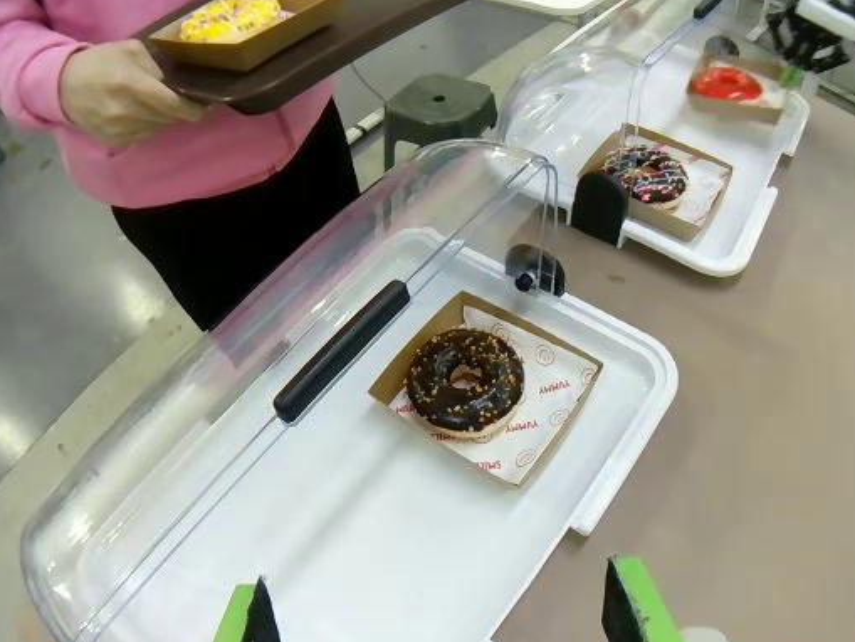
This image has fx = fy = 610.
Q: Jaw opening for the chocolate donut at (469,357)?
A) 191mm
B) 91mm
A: B) 91mm
